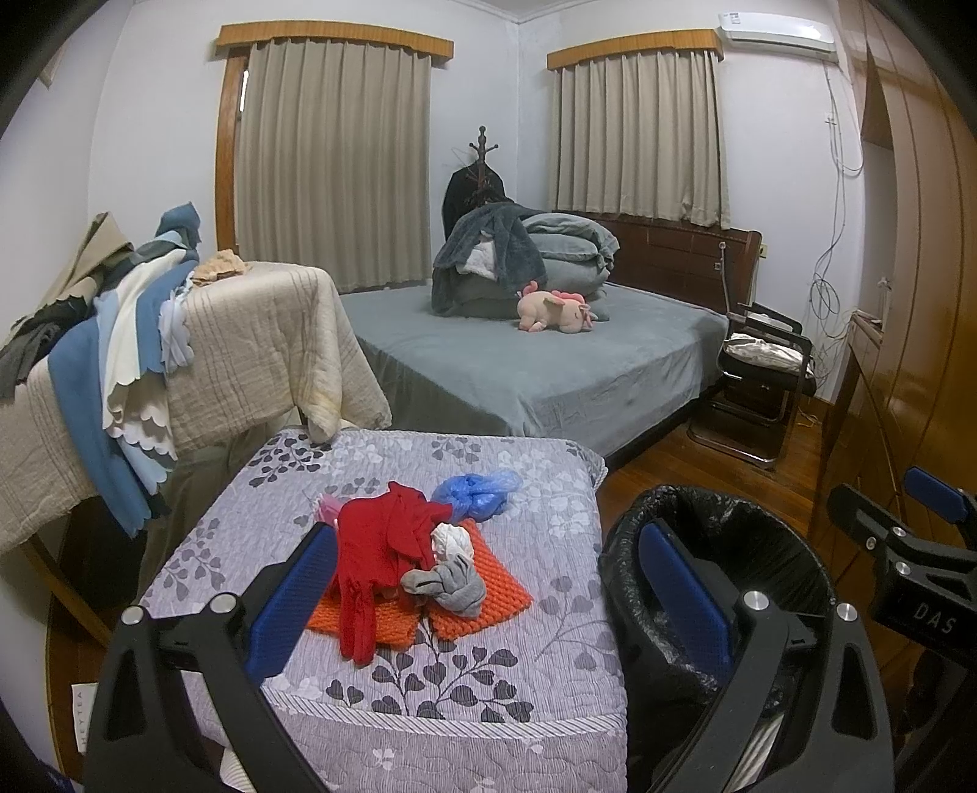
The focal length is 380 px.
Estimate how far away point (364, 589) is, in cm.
31.3
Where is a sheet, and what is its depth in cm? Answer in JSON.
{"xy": [595, 389], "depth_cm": 106.9}
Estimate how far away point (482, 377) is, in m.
0.986
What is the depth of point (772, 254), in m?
1.684
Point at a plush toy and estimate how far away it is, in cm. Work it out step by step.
Pixel: (541, 309)
Opposite edges: (517, 305), (588, 308)
Span in pixels = sqrt((588 - 517)^2 + (308 - 305)^2) = 71 px
Physical span: about 27.9 cm
Depth = focal length * physical span / span in pixels = 380 * 27.9 / 71 = 149.3 cm
